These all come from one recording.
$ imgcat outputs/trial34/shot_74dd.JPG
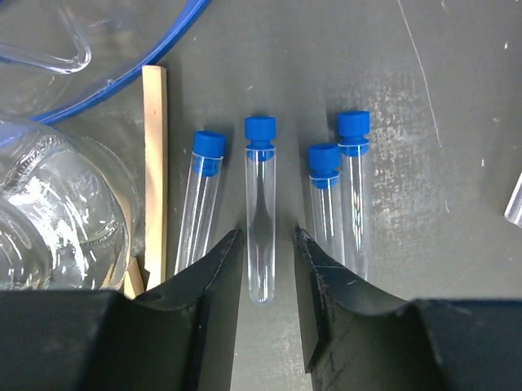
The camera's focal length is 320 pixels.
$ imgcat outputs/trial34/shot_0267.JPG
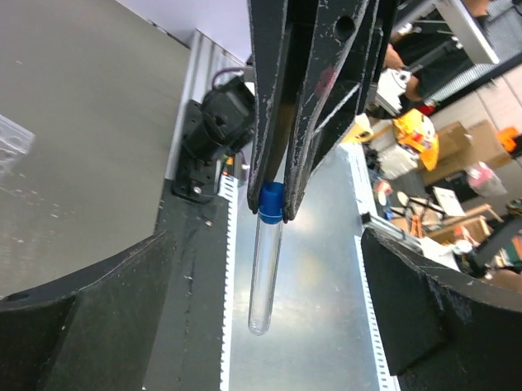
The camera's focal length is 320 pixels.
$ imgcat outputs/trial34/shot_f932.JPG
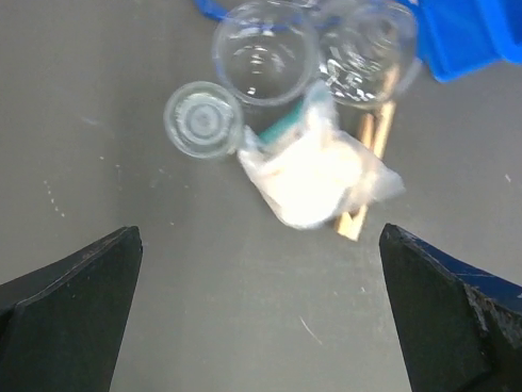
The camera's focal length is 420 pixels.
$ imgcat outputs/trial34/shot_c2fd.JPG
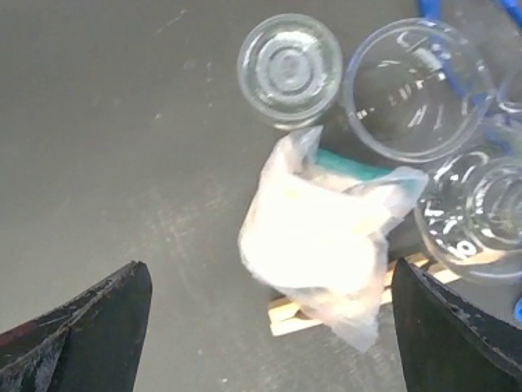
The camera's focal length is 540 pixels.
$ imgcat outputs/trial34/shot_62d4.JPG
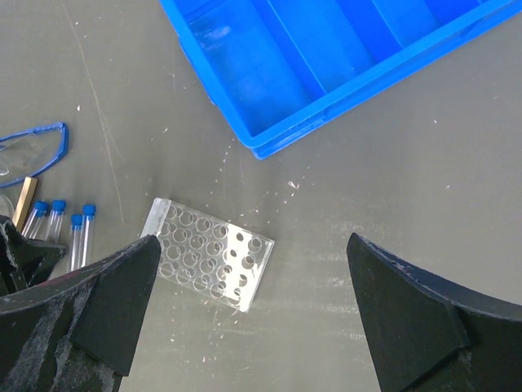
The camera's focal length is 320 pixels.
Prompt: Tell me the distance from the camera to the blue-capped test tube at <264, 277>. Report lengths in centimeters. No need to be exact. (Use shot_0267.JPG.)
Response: 15

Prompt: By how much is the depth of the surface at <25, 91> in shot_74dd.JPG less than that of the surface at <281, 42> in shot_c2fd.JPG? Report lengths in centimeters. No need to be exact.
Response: 7

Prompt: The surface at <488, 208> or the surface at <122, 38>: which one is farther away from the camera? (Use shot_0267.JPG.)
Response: surface at <488, 208>

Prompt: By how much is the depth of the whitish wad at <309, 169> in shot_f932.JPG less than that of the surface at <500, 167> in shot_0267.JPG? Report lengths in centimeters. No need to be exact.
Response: 354

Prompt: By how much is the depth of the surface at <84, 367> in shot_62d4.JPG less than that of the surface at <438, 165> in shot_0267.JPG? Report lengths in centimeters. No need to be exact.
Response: 389

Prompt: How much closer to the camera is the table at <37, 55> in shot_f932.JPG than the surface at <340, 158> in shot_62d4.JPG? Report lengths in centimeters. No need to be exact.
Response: 8

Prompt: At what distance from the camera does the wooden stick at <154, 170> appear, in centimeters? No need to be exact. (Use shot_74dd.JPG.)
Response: 13

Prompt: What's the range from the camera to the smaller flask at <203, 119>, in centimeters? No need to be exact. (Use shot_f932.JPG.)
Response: 21

